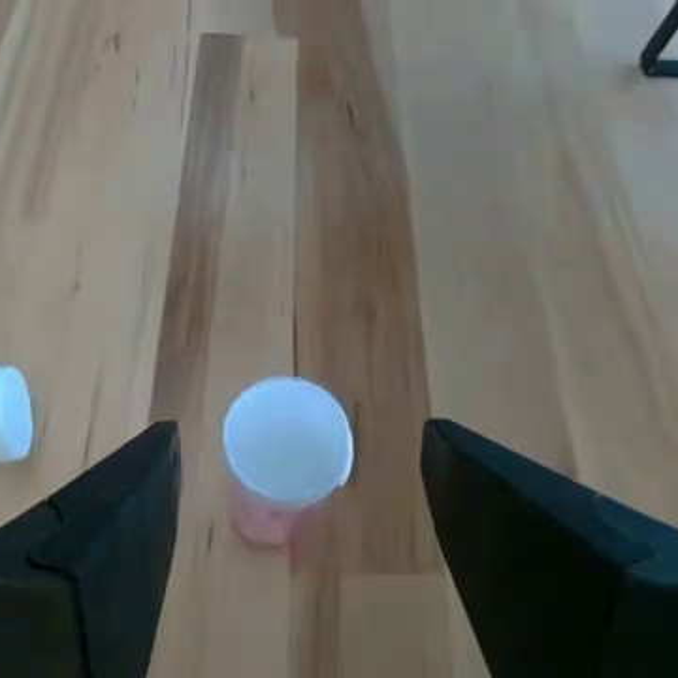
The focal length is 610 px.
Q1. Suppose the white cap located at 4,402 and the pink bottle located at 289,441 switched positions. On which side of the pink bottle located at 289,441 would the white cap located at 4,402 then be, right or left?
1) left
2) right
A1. 2) right

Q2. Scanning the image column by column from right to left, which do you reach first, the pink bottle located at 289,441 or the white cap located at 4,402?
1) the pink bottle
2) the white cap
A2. 1) the pink bottle

